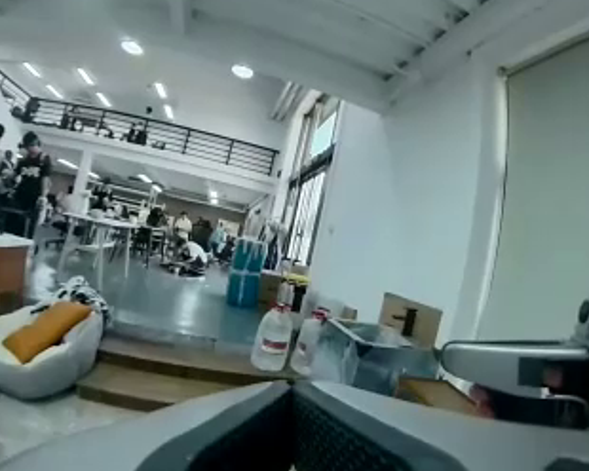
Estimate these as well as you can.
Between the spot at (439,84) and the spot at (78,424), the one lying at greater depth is the spot at (439,84).
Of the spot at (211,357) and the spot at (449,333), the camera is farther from the spot at (211,357).
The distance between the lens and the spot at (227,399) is 0.3ft.
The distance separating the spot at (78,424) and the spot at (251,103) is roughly 21.0ft.
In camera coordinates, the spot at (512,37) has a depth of 4.2ft.
